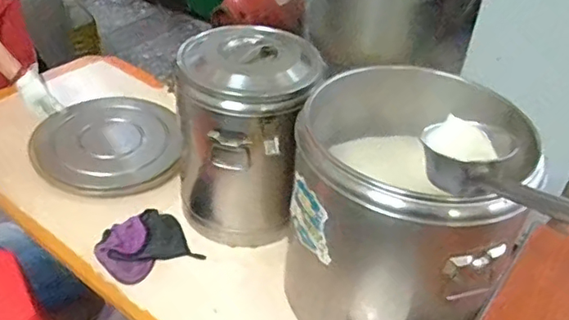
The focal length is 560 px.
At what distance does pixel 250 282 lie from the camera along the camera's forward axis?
44.21 inches

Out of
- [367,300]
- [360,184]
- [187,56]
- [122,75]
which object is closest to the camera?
[360,184]

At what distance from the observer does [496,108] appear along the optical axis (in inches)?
39.96

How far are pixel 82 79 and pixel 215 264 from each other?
2.484 feet

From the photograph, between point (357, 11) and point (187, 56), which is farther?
point (357, 11)

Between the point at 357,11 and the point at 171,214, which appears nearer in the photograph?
the point at 171,214

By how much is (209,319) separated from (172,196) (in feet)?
1.074

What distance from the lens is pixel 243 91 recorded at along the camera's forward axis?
3.308ft

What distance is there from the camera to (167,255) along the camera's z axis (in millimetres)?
1140

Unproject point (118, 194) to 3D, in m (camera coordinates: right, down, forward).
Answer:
(-0.379, 0.080, 1.278)

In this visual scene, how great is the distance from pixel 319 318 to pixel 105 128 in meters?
0.745

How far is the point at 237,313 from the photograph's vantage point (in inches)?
42.08

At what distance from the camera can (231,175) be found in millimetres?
1070

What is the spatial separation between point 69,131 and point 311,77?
26.70 inches

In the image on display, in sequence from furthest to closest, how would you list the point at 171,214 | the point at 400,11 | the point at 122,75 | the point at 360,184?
the point at 400,11 → the point at 122,75 → the point at 171,214 → the point at 360,184

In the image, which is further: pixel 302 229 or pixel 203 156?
pixel 203 156

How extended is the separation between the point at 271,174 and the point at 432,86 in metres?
0.350

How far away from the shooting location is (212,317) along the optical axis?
1057mm

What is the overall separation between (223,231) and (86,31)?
63.85 inches

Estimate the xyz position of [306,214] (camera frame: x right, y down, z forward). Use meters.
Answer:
(0.035, 0.086, 0.880)

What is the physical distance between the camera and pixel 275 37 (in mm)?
1099

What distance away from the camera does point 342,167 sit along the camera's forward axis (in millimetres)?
786

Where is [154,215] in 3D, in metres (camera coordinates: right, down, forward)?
(-0.279, 0.118, 1.194)
